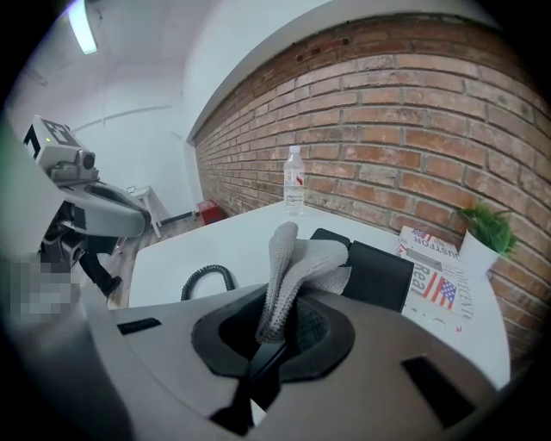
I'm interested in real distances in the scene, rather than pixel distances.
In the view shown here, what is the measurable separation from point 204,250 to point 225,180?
1.03 meters

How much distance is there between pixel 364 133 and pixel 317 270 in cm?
41.9

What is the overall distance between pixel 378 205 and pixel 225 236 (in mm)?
455

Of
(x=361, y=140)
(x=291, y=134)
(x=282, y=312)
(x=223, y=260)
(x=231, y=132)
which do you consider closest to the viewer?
(x=282, y=312)

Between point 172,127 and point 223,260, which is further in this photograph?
point 172,127

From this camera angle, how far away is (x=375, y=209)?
34.6cm

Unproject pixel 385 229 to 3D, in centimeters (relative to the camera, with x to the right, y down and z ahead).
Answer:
(33.3, 2.9, 33.7)

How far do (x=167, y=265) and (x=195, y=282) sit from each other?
0.352 feet

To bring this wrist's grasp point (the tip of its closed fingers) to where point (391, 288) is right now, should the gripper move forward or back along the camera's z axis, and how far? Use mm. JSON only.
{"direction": "back", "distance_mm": 18}

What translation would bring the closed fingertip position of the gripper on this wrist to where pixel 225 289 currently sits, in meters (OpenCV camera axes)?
(-0.078, 0.061, 0.085)

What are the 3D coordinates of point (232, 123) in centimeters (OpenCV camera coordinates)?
(-32.2, -69.7, 78.9)

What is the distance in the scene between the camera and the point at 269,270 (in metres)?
0.23

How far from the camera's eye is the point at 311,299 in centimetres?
7.5

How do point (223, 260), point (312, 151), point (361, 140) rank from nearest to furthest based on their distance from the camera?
point (223, 260) → point (361, 140) → point (312, 151)

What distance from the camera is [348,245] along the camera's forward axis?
0.14m

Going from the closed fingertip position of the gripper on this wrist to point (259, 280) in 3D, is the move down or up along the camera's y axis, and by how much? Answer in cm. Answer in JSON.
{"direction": "down", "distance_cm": 5.2}

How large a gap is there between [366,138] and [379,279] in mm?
390

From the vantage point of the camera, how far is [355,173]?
36.1 centimetres

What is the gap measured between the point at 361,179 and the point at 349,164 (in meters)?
0.06

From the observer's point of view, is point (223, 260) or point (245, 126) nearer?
point (223, 260)

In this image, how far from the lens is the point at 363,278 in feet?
0.35

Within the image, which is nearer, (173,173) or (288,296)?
(288,296)

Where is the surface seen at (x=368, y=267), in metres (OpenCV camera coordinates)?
(0.090, 0.047, 0.111)

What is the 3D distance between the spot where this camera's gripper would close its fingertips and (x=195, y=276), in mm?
176

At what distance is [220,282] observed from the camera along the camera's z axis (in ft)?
0.67

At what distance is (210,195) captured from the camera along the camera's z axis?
1.76 meters

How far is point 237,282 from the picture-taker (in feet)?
0.69
